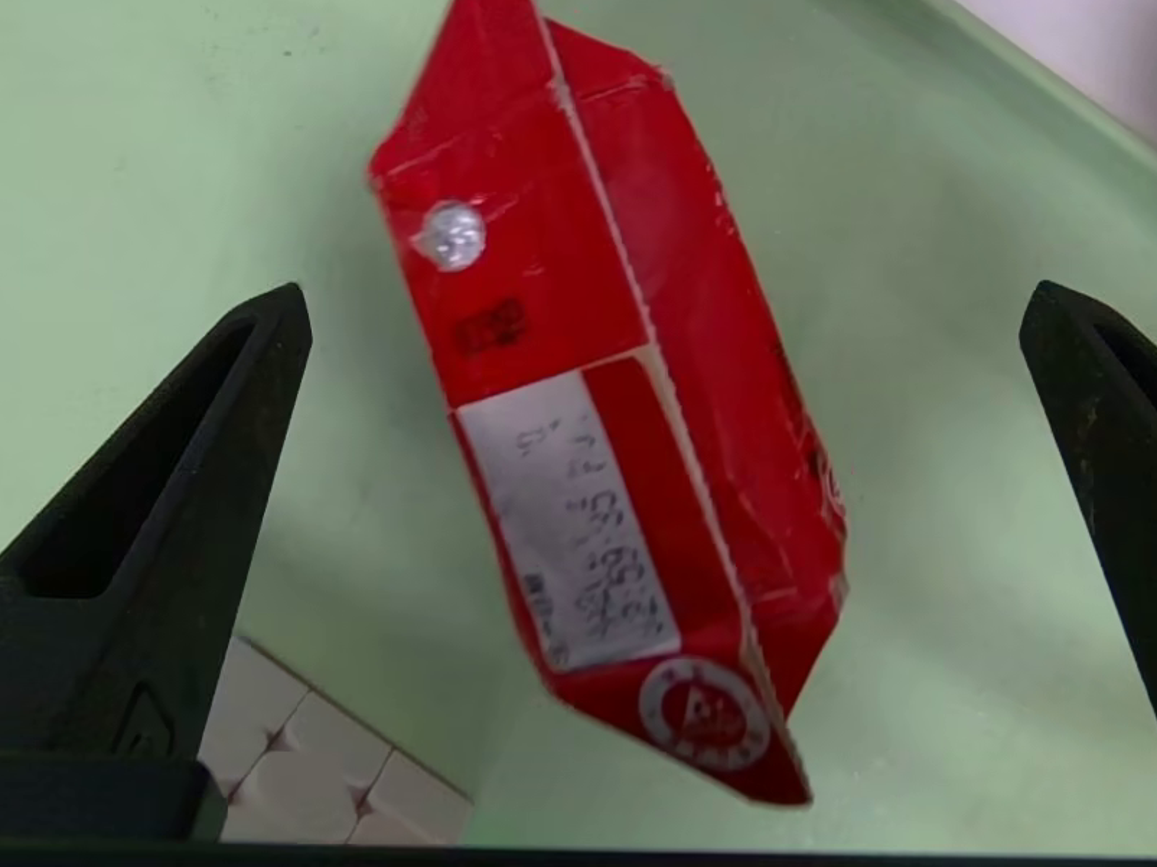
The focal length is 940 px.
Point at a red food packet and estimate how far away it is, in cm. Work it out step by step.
Position in the image: (641, 446)
Opposite edges: (460, 440), (777, 336)
Size in the image = √((777 - 460)² + (440 - 336)²) = 334 px
Physical size ≈ 3.0 cm
Depth = focal length · physical size / size in the image = 940 · 3.0 / 334 = 8.4 cm
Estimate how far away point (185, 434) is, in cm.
9.4
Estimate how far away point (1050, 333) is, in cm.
11.4
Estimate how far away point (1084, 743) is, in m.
0.166
